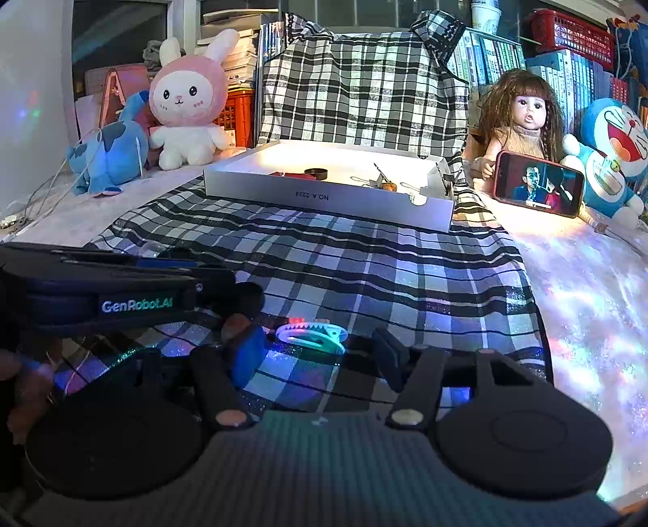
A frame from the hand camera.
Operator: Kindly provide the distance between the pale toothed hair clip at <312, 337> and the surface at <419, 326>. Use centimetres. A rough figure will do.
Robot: 7 centimetres
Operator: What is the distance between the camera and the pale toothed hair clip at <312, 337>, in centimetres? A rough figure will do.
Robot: 16 centimetres
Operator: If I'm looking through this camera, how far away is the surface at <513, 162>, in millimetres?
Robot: 366 millimetres
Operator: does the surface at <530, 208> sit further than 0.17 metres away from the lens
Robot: Yes
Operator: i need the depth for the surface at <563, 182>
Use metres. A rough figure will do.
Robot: 0.35 metres
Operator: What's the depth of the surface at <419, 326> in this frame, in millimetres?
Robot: 183 millimetres
